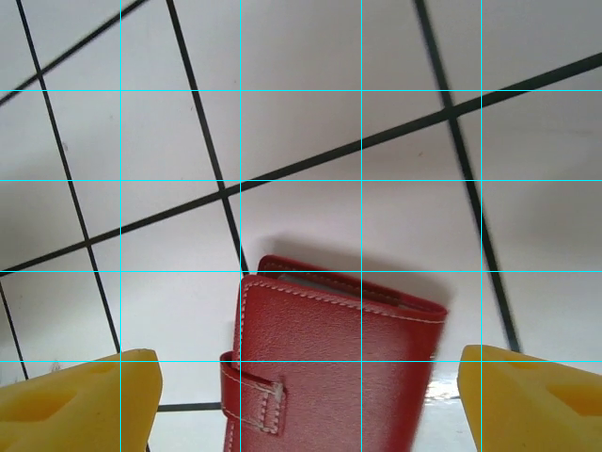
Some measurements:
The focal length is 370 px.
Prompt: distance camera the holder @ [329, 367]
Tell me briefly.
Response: About 13.8 cm from the camera.

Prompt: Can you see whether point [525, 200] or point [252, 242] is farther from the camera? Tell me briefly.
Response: Point [252, 242], by depth.

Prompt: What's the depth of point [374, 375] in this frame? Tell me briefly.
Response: Somewhere near 13.4 cm.

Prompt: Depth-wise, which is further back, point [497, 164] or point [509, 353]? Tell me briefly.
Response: Point [497, 164] is the farther one.

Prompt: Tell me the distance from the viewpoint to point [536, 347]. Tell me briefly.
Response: Looks like 12.6 cm.

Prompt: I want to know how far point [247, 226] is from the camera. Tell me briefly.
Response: Point [247, 226] sits about 16.7 cm away.

